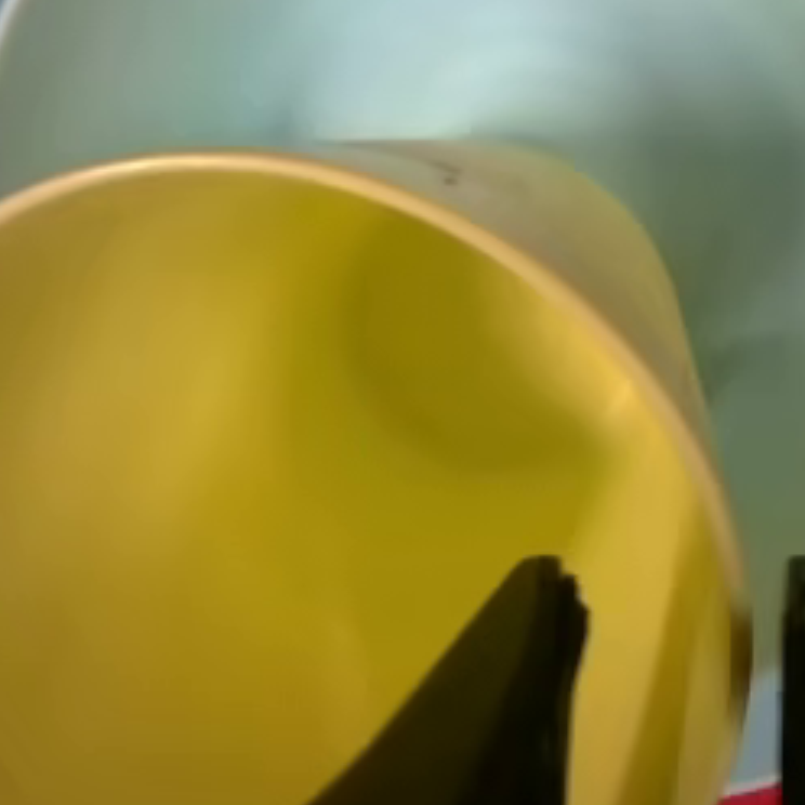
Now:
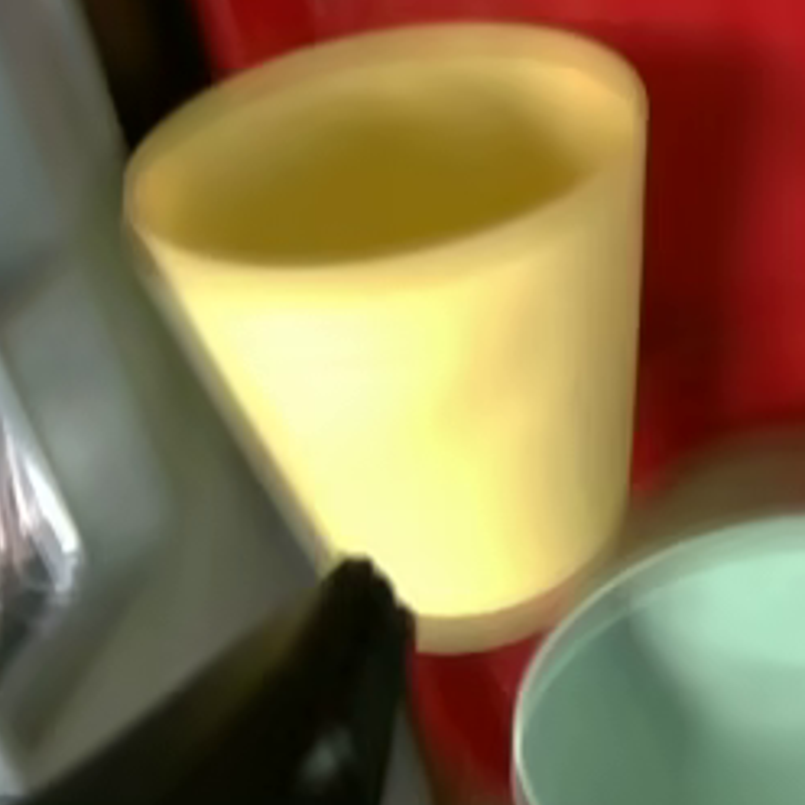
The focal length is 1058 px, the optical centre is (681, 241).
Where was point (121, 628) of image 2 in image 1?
out of view
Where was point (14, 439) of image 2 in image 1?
out of view
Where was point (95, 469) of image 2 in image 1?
out of view
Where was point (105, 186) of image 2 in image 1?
out of view
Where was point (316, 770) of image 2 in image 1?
on the gripper
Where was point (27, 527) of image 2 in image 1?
out of view
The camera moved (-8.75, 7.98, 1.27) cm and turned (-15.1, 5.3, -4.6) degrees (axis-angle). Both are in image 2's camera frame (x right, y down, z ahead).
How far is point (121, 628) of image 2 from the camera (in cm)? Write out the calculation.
Same point in image 1: out of view, so can't triangulate
Depth ≈ 16.5 cm
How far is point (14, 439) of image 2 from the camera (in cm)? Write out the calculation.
Same point in image 1: out of view, so can't triangulate
Depth ≈ 14.7 cm
